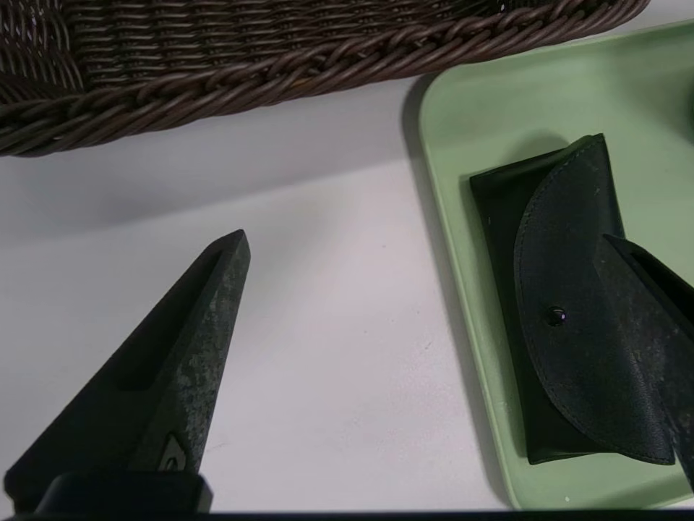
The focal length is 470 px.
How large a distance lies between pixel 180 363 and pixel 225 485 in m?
0.205

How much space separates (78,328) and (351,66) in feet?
0.662

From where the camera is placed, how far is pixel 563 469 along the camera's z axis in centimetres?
25.4

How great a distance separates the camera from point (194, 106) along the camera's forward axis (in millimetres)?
166

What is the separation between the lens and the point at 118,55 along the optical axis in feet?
0.838

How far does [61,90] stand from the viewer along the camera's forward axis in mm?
236

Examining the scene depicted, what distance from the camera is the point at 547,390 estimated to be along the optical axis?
22.8 cm

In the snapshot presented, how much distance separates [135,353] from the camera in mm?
84

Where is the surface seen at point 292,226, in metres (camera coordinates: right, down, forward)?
(-0.030, -0.019, 0.264)

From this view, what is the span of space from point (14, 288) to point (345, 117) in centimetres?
20.1

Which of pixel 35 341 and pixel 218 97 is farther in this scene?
pixel 35 341

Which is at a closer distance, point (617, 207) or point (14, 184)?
point (617, 207)

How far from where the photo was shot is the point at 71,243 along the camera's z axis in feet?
0.863

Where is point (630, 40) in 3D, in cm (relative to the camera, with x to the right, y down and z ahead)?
(17.3, -13.4, 26.9)

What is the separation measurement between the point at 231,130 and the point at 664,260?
26.5 cm

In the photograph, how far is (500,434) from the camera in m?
0.255

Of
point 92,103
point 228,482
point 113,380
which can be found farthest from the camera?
point 228,482

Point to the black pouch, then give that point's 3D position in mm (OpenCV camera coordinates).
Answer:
(552,319), at (105, 30, 229)
